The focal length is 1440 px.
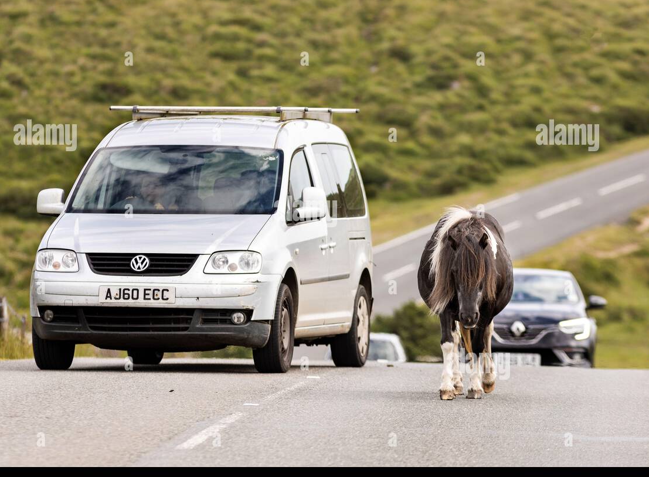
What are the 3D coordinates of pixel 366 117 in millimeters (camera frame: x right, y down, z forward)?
(1951, -5596, 66721)

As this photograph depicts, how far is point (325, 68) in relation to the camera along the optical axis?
6982cm

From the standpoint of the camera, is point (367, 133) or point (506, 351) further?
point (367, 133)

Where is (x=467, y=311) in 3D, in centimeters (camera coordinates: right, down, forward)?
(113, 58, 1140)

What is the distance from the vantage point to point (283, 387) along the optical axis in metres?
12.1

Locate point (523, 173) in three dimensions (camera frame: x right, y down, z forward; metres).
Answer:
(8.46, -2.78, 61.56)

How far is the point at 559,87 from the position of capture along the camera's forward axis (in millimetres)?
70786

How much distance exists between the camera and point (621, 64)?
7315 cm

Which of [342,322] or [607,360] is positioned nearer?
[342,322]

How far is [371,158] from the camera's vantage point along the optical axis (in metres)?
60.7

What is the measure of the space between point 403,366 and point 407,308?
14.9 m

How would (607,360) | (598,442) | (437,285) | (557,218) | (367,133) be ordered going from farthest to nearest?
(367,133) > (557,218) > (607,360) > (437,285) > (598,442)

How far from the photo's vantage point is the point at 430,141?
212 ft

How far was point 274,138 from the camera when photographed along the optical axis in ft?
46.6

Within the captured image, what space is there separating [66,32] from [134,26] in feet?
11.2

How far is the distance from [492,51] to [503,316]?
5544 cm

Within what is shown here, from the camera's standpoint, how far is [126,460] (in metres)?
7.85

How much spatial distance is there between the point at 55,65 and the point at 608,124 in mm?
25932

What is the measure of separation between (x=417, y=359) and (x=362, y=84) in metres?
39.6

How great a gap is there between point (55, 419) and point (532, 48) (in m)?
67.2

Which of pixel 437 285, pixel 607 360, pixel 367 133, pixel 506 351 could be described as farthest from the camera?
pixel 367 133

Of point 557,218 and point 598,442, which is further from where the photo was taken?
point 557,218

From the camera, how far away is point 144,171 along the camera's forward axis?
13.9 metres
